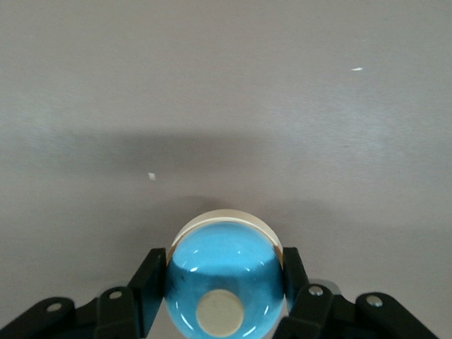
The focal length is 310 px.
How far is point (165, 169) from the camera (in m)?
0.222
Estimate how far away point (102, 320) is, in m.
0.096
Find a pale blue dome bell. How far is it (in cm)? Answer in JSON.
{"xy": [224, 291], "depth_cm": 12.2}
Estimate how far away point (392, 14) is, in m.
0.214
